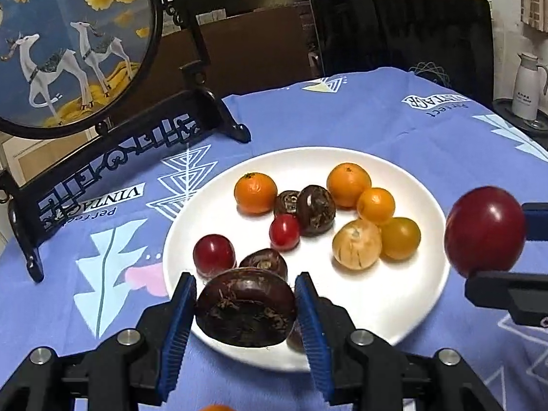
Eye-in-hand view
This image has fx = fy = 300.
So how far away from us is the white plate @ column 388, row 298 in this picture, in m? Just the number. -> 0.210
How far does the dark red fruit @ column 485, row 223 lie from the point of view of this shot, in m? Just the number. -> 0.084
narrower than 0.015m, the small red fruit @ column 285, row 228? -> no
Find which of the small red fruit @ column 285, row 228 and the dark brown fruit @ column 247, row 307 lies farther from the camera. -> small red fruit
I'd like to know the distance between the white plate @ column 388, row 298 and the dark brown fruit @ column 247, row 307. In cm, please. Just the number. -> 15.9
